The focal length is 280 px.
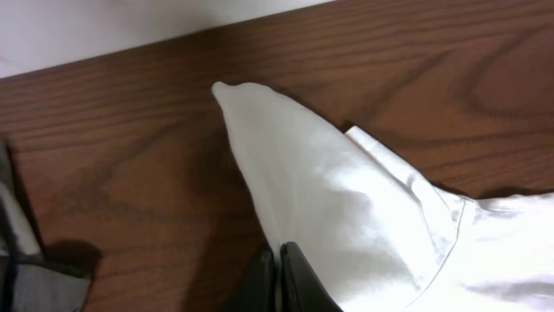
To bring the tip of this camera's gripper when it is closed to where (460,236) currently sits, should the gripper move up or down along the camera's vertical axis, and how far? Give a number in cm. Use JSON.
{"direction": "down", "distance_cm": 2.1}

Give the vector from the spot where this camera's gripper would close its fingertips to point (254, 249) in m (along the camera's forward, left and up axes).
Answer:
(0.098, 0.016, -0.030)

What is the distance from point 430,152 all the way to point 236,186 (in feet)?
0.48

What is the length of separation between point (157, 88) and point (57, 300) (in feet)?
0.48

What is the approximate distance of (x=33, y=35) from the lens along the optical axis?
173mm

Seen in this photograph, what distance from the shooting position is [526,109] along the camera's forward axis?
22.0 centimetres

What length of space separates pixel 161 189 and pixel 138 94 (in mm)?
73

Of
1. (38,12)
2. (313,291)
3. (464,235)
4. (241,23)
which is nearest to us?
(313,291)

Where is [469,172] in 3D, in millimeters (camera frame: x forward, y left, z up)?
(209, -143, -11)

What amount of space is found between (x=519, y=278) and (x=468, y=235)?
0.05 meters

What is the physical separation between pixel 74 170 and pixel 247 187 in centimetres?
12.2

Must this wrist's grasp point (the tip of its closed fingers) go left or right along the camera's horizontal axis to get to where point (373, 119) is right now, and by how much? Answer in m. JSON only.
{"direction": "right", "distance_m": 0.072}

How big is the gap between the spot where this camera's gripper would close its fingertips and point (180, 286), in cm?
12.4

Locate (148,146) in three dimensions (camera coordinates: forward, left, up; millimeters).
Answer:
(200, 94, 7)

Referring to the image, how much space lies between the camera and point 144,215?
193 mm

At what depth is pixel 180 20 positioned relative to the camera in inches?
7.83

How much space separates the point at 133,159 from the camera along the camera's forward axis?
0.651 ft

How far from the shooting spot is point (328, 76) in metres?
0.22

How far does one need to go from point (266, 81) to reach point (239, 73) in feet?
0.07

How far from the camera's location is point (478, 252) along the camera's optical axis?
19.4 centimetres

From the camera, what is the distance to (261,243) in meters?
0.19

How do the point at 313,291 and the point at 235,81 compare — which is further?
the point at 235,81

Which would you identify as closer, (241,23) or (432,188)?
(432,188)

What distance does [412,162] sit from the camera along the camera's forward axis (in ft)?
0.68

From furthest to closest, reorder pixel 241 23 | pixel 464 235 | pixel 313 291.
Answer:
pixel 241 23 > pixel 464 235 > pixel 313 291

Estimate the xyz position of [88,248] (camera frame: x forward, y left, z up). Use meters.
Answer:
(0.187, 0.128, -0.062)
